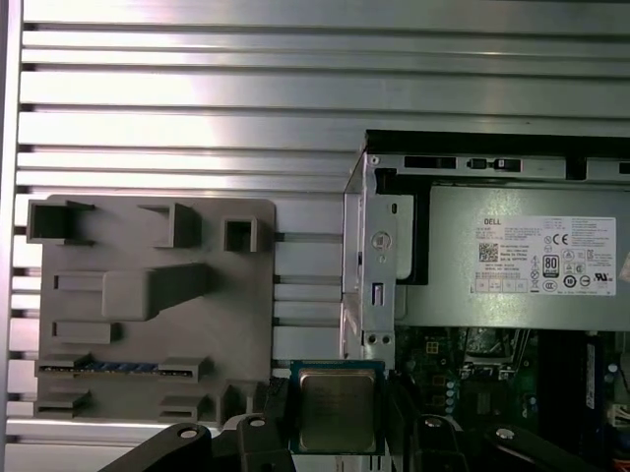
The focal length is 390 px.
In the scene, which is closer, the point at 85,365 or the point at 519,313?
the point at 519,313

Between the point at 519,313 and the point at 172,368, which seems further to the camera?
the point at 172,368

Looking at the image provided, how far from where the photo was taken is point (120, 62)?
1.234 feet

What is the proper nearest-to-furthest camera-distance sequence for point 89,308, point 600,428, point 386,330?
point 386,330, point 600,428, point 89,308

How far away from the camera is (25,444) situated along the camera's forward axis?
36.6 centimetres

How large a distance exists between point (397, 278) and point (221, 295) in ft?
0.69

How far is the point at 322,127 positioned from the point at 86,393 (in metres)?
0.33

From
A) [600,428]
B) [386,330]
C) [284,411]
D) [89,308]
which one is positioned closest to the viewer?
[284,411]

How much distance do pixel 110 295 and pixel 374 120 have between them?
0.895ft

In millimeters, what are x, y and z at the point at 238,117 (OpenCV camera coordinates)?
(-74, -119, 373)

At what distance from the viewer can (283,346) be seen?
1.199 feet

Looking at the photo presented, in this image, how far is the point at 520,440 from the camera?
0.10 meters

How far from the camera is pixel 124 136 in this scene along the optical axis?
374 mm

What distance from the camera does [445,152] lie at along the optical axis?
0.20 m

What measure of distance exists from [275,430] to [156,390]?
11.88 inches

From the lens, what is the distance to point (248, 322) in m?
0.36

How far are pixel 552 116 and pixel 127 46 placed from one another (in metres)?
0.42

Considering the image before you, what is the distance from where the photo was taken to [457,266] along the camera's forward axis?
0.21 m

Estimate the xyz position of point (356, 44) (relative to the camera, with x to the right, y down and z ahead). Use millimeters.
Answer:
(40, -190, 375)

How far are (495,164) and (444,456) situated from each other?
154 millimetres

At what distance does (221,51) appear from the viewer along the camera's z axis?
37.6cm

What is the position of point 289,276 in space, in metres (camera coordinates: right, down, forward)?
(-0.024, 0.034, 0.369)

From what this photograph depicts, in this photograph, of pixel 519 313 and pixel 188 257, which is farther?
pixel 188 257
